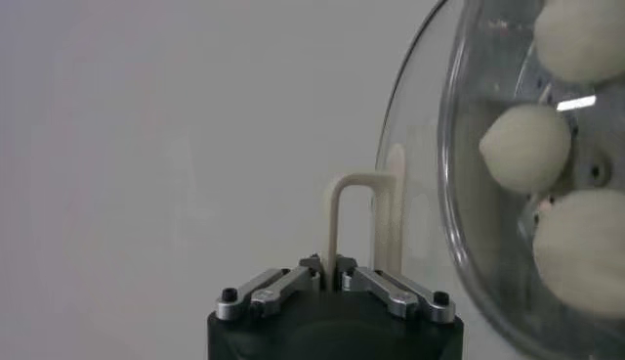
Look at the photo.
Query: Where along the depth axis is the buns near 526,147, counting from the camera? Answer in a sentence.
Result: The camera is 245 mm from the buns near 526,147.
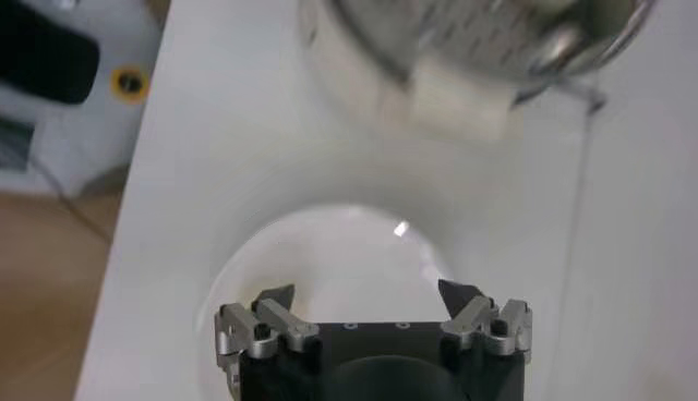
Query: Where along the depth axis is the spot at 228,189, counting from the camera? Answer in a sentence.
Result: The camera is 409 mm from the spot at 228,189.
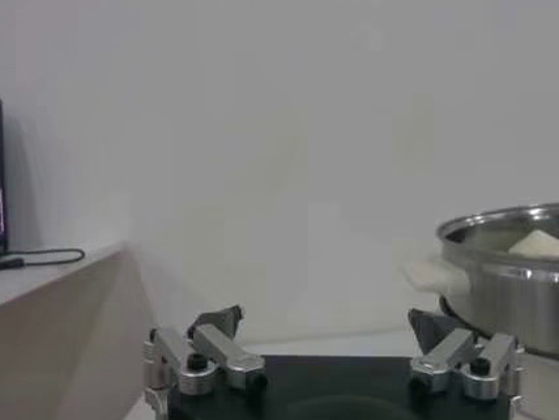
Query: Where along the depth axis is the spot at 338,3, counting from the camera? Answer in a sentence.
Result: The camera is 695 mm from the spot at 338,3.
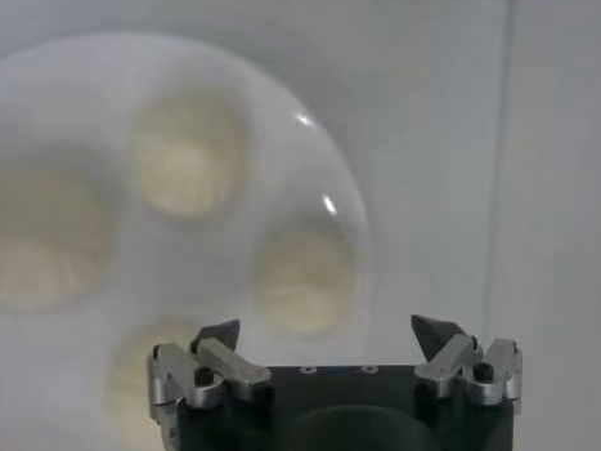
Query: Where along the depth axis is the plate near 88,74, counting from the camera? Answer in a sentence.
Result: The camera is 258 mm from the plate near 88,74.
